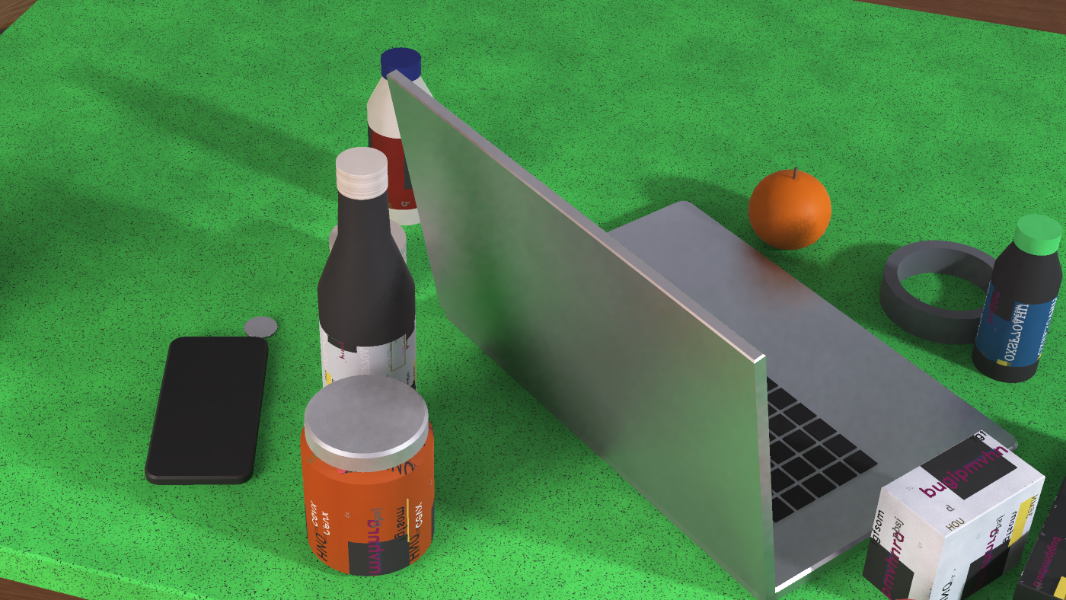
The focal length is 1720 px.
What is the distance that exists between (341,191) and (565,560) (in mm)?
270

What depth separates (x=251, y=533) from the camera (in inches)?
42.55

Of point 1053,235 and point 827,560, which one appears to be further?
point 1053,235

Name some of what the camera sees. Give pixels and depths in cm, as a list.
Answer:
- phone (208, 411): 115.6 cm

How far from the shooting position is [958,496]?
101.5 centimetres

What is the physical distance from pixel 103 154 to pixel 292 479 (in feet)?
1.38

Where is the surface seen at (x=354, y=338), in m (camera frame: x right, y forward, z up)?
(-0.109, 1.045, -0.023)

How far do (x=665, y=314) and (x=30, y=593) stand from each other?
46.95 inches

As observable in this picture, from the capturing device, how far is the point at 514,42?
5.155ft

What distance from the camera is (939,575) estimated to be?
1012 millimetres

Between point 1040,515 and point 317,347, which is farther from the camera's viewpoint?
point 317,347

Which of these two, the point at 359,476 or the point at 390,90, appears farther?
the point at 390,90

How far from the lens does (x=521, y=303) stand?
1.12 metres

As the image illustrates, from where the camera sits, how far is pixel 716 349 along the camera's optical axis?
91.6 centimetres

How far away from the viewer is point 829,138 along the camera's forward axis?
1461 millimetres

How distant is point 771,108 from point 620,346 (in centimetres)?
53.7

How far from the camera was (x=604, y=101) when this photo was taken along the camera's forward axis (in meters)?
1.50

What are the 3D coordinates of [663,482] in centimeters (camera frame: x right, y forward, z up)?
(8.2, 107.5, -11.4)
